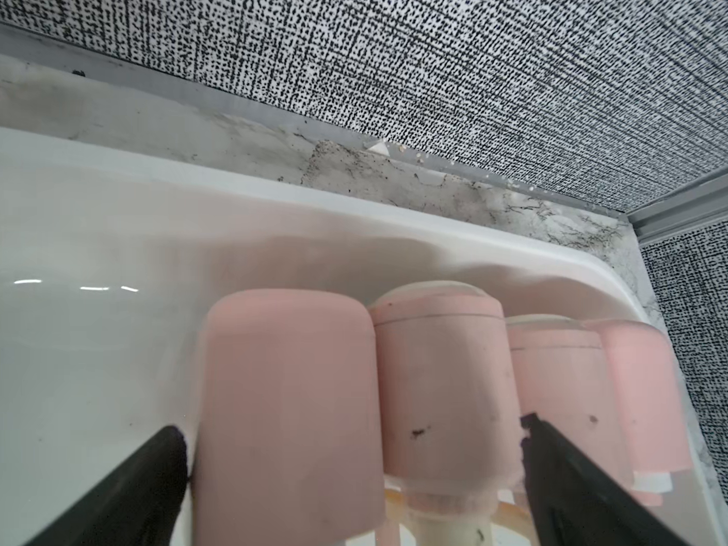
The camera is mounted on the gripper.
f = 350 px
> Find the distance between the white box at (x=32, y=352) and the camera.
12.9 cm, roughly.
> Length of the straight line joining pixel (x=164, y=173) and the white box at (x=32, y=352)?
I'd say 8.8 cm.
> dist pixel (x=114, y=401) to pixel (x=616, y=205)?
It's about 51.4 cm.
> What is the distance between the camera and pixel (x=72, y=177)?
Roughly 9.7 cm from the viewpoint.
> Depth of pixel (x=164, y=173) from the viewer?
Around 10.5 cm.
> How far apart are pixel (x=72, y=177) and pixel (x=235, y=128) in real space, point to point?
Close to 12.0 cm.
